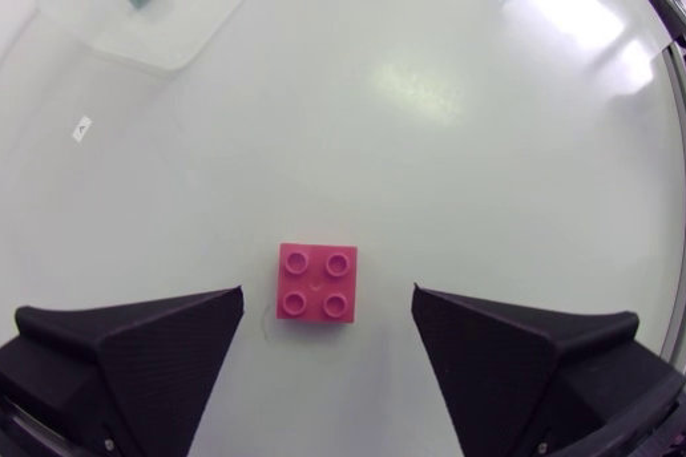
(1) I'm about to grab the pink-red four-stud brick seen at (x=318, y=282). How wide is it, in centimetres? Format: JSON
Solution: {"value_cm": 3.2}
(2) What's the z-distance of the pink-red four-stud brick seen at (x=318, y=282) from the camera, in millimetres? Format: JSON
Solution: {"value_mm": 119}
